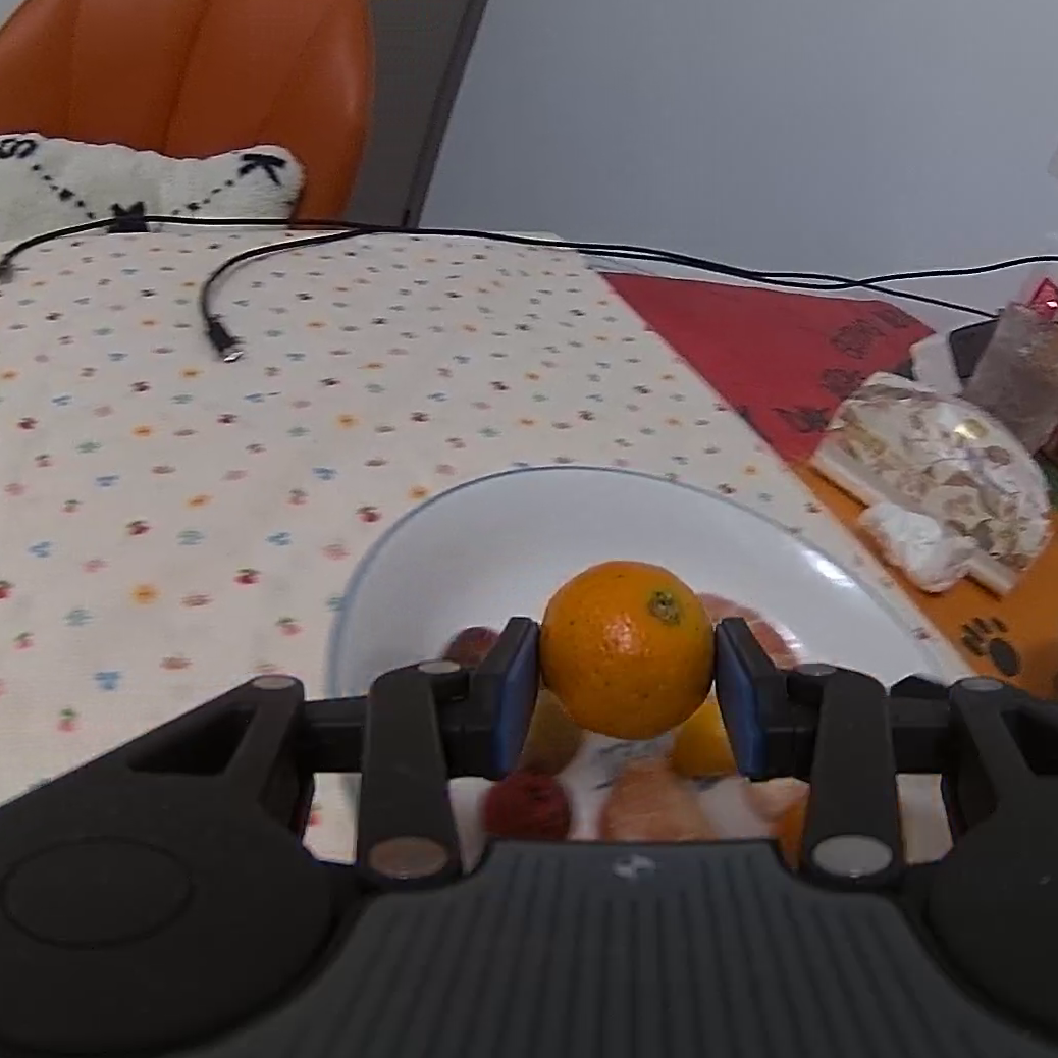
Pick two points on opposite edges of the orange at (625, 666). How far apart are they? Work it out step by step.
Real span ≈ 3.4 cm
Edges: (625, 562), (625, 738)
Apparent span = 738 - 562 = 176 px
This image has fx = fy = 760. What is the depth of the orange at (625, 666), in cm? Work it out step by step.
Depth = focal length × real span / apparent span = 760 × 3.4 / 176 = 14.7 cm
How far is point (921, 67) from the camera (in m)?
0.801
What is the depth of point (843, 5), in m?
0.864
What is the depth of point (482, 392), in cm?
36.8
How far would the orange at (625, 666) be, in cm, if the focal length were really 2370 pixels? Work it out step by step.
Depth = focal length × real span / apparent span = 2370 × 3.4 / 176 = 45.8 cm
